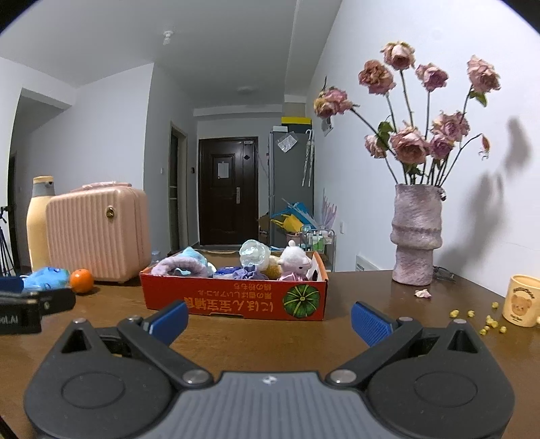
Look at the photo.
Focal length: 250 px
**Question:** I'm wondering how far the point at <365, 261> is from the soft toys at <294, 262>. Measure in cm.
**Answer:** approx 106.3 centimeters

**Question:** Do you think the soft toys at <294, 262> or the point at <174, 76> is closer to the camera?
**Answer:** Pretty sure it's the soft toys at <294, 262>.

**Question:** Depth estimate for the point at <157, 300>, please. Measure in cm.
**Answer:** About 41.5 centimeters.

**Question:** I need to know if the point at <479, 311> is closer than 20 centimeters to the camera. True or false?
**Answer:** false

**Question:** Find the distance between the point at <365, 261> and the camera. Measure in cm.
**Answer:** Estimated at 139.8 centimeters.

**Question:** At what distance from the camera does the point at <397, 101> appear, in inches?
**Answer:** 34.7 inches or so.

